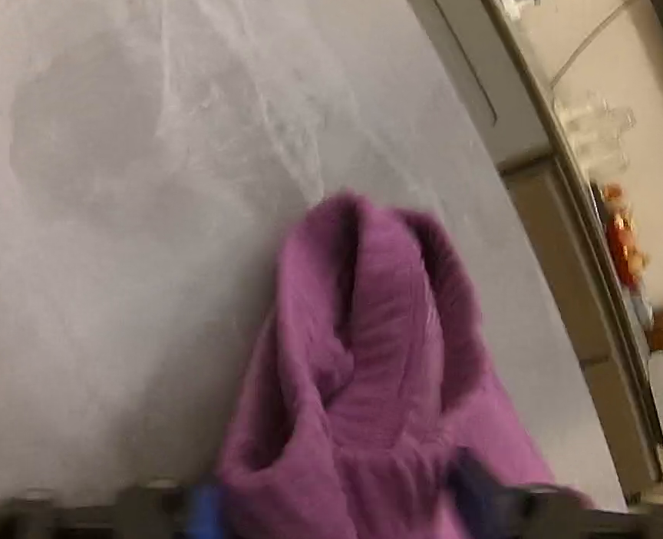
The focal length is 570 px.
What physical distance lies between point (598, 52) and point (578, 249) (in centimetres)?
61.4

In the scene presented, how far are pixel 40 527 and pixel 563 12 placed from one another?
1.741 meters

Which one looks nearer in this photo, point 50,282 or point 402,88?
point 50,282

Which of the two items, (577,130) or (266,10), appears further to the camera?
(577,130)

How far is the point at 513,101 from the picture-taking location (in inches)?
51.48

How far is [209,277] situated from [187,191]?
0.024 metres

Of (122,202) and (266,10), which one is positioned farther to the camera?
(266,10)

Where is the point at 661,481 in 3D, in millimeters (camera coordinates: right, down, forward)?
(1081, 666, 1562)

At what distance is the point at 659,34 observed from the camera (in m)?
1.371

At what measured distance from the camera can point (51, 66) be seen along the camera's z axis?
120mm

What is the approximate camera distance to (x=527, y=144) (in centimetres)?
133.5

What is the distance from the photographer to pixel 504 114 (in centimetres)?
132.8

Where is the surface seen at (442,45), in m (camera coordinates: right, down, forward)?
(0.263, -0.550, 1.314)

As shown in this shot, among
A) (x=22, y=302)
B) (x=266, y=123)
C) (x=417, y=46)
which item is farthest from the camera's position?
(x=417, y=46)

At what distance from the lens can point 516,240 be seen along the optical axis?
0.436 metres

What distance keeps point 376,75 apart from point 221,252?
18.4 cm

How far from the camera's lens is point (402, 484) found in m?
0.135

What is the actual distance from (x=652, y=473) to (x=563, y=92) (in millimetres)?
1215

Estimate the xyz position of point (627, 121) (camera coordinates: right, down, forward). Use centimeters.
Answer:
(77.4, -41.0, 135.0)

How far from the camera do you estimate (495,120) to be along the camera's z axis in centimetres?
134.0

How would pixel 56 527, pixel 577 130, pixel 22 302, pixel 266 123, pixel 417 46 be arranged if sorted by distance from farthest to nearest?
1. pixel 577 130
2. pixel 417 46
3. pixel 266 123
4. pixel 22 302
5. pixel 56 527

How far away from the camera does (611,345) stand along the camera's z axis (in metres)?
1.437

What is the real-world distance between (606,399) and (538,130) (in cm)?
79.7
